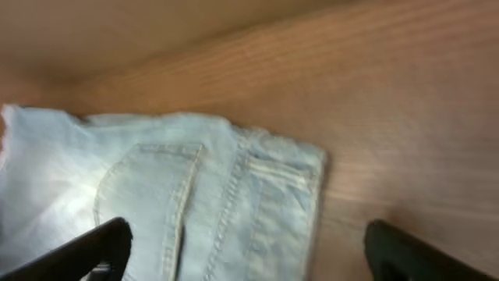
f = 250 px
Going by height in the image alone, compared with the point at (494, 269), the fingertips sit higher.
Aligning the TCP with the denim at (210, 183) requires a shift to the left.
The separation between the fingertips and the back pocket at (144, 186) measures 19 cm.
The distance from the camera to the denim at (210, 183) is 22 cm.
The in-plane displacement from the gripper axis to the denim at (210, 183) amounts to 3 cm to the left and 5 cm down.
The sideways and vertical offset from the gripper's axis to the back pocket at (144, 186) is 10 cm to the left and 8 cm down.
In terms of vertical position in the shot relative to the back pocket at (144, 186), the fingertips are further down.
